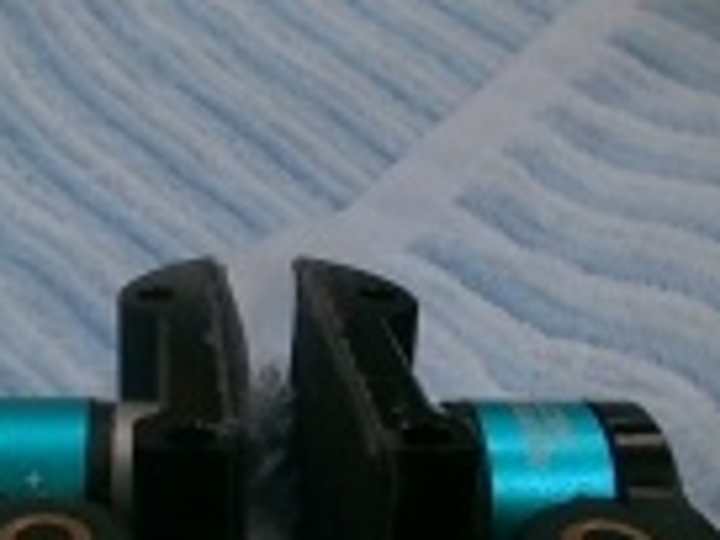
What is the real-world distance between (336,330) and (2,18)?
13.8 centimetres

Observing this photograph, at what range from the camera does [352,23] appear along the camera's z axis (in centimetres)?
26.1

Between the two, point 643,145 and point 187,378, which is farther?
point 643,145

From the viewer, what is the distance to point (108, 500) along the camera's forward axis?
0.082 meters

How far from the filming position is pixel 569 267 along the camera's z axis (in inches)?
8.62

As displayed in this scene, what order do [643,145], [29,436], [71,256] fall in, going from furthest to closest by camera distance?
[643,145]
[71,256]
[29,436]

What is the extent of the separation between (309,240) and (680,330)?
0.065 meters

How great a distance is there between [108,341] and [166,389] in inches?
3.50

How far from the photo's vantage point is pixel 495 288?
0.209 m

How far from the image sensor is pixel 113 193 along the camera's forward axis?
198mm

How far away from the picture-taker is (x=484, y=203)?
22.8cm

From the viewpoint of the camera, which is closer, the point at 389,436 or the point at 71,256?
the point at 389,436

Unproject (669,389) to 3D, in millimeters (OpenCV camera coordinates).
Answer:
(48, 19, 195)

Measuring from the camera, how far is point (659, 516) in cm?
7.9

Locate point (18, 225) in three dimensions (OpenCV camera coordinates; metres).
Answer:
(-0.057, -0.008, 0.185)

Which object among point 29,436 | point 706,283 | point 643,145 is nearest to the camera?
point 29,436

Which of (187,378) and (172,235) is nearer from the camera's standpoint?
(187,378)

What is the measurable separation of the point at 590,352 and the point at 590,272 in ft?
0.076

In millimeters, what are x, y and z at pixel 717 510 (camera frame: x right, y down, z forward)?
(53, 37, 188)

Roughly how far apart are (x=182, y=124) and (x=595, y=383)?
3.46 inches

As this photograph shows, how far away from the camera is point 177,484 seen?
3.17 inches

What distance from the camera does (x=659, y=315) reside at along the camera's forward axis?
21.2 centimetres

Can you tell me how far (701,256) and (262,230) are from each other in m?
0.081
